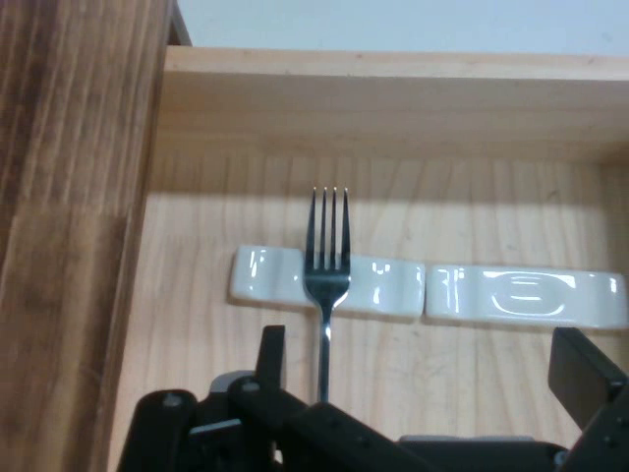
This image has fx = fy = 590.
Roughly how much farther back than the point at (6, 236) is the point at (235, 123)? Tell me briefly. Something like 10.1 cm.
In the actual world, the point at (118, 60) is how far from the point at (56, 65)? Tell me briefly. Approximately 2.9 cm.
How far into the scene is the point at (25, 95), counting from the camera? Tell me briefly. It's about 27.8 cm away.
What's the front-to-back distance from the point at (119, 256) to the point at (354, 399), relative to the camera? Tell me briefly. Roughly 8.3 cm farther from the camera.
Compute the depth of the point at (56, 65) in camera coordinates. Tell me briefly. The depth is 28.3 cm.
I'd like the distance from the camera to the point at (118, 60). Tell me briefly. I'd say 28.5 cm.
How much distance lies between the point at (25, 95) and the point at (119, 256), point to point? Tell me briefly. Just about 9.1 cm.
